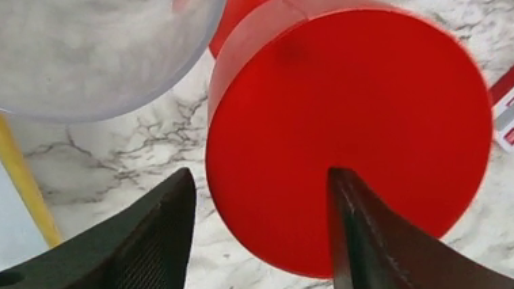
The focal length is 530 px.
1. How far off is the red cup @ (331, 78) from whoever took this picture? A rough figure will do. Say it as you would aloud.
fourteen centimetres
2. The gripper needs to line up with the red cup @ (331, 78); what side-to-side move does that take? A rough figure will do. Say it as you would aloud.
right two centimetres
